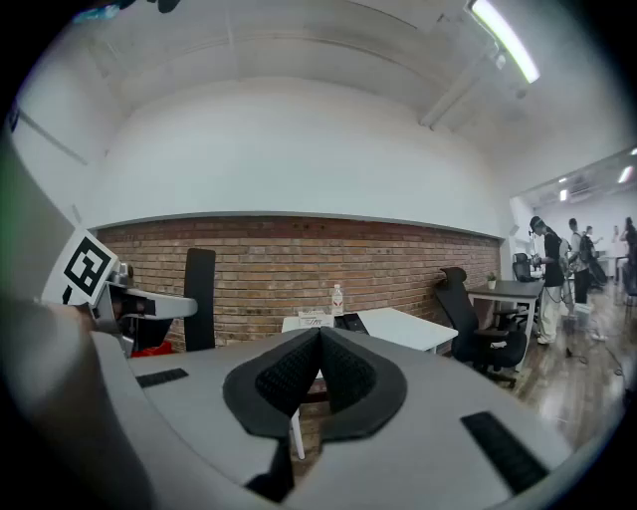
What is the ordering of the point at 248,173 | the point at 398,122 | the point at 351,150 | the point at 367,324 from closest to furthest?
the point at 367,324 < the point at 248,173 < the point at 351,150 < the point at 398,122

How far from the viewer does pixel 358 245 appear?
3.661 feet

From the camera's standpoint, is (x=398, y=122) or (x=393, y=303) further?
(x=398, y=122)

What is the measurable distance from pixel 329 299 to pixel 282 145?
115.3cm

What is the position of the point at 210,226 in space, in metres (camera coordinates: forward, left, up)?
(0.944, 0.787, 0.199)

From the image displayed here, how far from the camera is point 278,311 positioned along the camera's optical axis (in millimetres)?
968

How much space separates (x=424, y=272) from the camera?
1205 millimetres

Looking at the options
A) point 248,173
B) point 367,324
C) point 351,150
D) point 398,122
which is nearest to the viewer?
point 367,324

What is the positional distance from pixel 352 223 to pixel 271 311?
86.8 cm

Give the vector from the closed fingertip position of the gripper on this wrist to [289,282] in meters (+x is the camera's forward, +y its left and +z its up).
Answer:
(0.896, 0.198, -0.139)

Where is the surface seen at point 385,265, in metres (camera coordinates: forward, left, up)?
(1.139, -0.528, -0.090)

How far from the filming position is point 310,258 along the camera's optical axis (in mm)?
1044

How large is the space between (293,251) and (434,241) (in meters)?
1.333

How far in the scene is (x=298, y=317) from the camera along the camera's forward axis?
3.170 ft

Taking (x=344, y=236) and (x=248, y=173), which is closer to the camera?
(x=248, y=173)

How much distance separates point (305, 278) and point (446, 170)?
1.860 m

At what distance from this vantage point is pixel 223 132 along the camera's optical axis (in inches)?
33.68

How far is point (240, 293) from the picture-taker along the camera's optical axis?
0.938m

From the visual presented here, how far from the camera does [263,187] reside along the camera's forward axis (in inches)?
34.81

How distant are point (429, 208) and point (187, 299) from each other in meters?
1.558

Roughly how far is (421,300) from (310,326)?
1.063 meters

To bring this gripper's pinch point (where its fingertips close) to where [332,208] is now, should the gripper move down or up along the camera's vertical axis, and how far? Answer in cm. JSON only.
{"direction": "up", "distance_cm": 34.9}

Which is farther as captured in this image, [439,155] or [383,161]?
[439,155]

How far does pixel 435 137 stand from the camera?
129.8cm

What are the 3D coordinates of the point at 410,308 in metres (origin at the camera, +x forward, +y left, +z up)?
(1.143, -0.786, -0.467)

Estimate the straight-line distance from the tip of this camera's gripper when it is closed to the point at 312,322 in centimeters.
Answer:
74.6

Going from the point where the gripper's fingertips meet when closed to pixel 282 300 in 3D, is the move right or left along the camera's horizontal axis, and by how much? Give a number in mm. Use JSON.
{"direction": "left", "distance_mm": 244}
